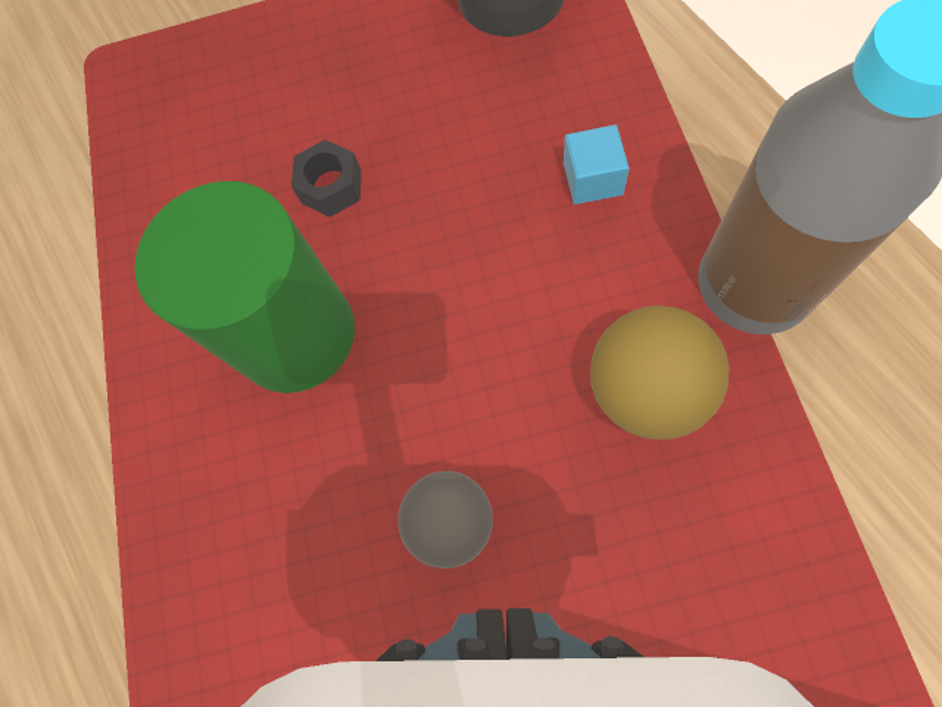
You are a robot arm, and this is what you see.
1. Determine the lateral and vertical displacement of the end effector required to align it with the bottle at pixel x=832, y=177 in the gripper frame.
Right: 4.2in, then up: 4.5in
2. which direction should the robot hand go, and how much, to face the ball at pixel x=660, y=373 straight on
Right: 2.6in, then up: 1.8in
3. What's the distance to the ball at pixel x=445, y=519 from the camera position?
Roughly 10.4in
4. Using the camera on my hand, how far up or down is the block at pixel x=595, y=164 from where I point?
Up: 5.2in
